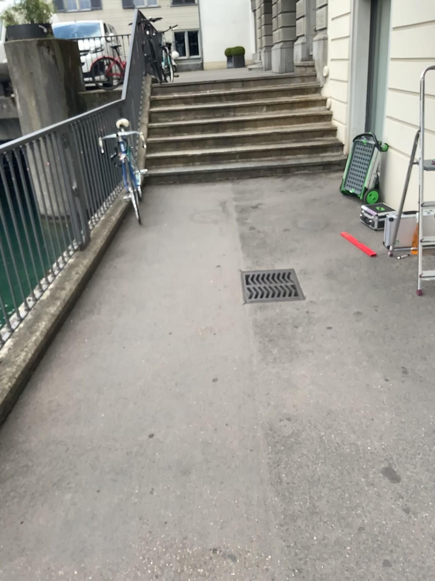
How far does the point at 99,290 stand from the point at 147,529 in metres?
2.21

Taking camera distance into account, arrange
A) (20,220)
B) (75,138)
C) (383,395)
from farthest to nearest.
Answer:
(75,138)
(20,220)
(383,395)

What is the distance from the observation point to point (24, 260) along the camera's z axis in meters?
2.90

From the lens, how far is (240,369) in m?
2.64

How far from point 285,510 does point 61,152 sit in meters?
2.94

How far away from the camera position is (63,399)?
2.47 m

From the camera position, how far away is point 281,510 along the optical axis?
5.83 feet

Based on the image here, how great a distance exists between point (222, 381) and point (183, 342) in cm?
47

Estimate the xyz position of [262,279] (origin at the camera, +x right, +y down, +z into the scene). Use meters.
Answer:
(0.35, -0.04, 3.71)

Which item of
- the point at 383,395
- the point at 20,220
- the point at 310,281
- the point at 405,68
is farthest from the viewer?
the point at 405,68

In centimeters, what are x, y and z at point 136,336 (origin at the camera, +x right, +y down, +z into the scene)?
(-50, 32, 303)

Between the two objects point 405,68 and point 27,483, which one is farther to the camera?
point 405,68

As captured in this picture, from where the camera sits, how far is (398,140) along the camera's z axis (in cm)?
464

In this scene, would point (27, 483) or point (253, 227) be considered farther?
point (253, 227)

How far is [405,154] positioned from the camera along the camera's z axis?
14.9 feet

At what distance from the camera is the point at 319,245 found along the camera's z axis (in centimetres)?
432

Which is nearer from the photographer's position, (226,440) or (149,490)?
(149,490)

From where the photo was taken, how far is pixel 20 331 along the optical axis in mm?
2791

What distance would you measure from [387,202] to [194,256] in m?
2.15

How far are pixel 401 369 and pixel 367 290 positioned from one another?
3.31 feet

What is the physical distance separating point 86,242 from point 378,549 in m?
3.10

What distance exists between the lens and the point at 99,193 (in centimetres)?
478

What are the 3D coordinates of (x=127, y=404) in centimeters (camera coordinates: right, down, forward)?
(-44, 59, 241)
